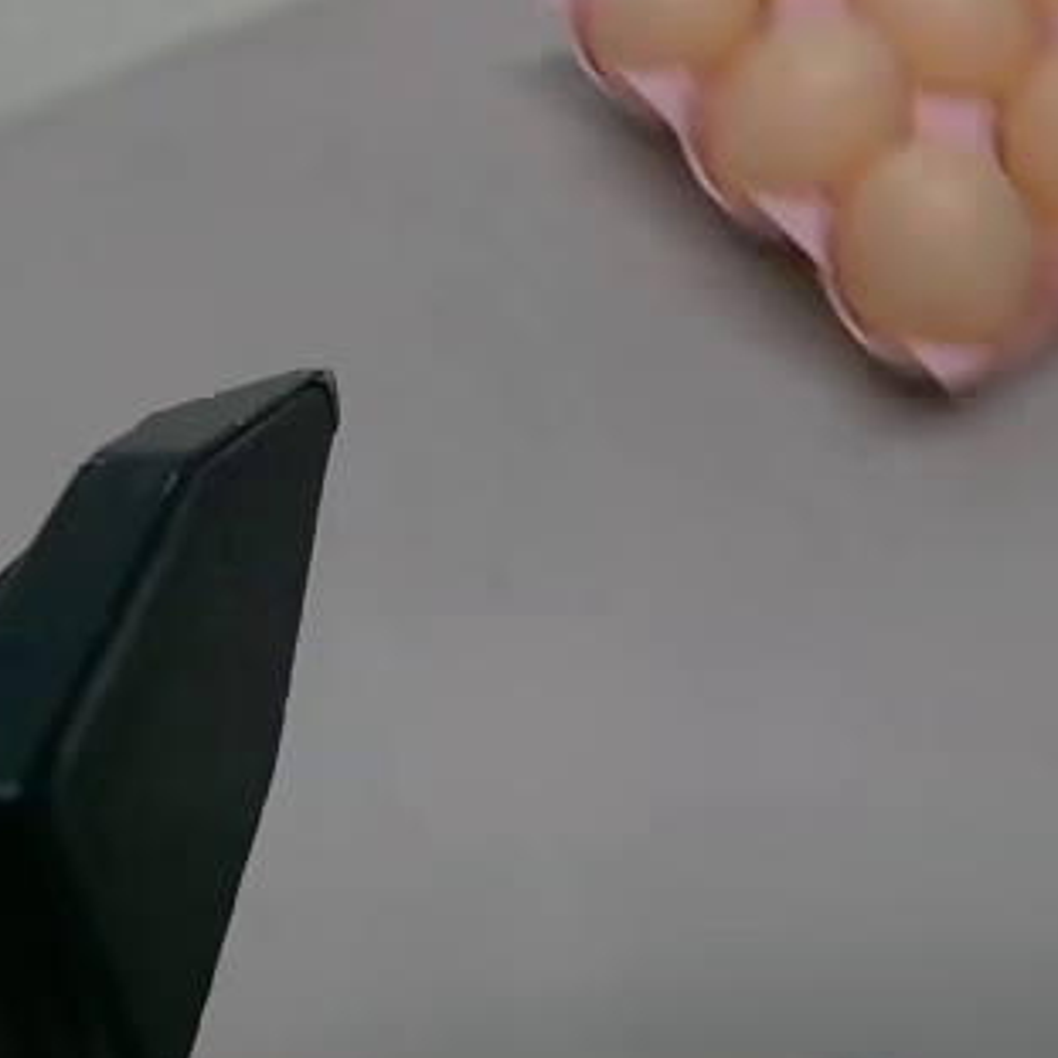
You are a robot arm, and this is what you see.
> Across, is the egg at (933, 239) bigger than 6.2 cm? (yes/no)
no
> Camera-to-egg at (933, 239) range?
25.2 cm
